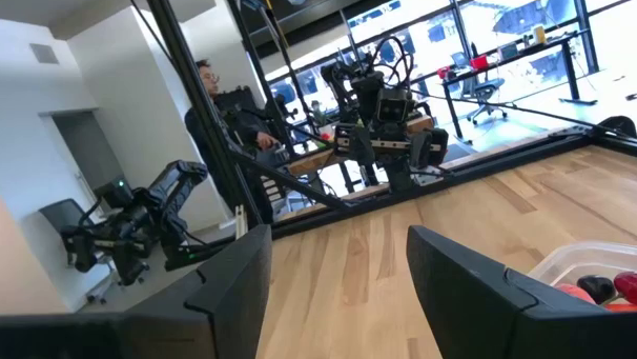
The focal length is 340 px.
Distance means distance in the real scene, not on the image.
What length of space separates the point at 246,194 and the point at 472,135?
11.087 feet

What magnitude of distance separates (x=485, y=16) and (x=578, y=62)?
109.2cm

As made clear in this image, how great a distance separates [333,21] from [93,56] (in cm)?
278.8

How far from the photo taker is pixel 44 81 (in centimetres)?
350.3

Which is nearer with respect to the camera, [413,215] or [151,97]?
[413,215]

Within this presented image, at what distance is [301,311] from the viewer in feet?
1.595

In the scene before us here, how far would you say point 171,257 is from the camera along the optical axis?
87.1 centimetres

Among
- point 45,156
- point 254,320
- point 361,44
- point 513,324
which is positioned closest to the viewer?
point 513,324

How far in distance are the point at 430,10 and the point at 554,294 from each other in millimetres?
4391

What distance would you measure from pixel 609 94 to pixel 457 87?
1.472 m

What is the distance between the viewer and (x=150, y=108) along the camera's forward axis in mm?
3909

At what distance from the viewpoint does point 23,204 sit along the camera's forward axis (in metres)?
2.966

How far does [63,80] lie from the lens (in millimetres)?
3681

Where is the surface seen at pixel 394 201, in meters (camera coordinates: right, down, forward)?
(0.165, 0.048, 0.747)

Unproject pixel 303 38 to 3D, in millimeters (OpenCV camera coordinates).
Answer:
(-183, -1685, 4115)

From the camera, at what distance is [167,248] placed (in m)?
0.865

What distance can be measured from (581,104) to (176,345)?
4.522m

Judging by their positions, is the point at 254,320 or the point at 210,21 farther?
the point at 210,21

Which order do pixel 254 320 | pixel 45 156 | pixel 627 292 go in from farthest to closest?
pixel 45 156 → pixel 627 292 → pixel 254 320

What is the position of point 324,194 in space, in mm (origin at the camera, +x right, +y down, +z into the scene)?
(13, 33, 778)

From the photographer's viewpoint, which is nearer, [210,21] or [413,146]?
[413,146]

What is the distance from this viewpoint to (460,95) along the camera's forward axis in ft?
12.655

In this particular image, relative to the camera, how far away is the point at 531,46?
11.898ft
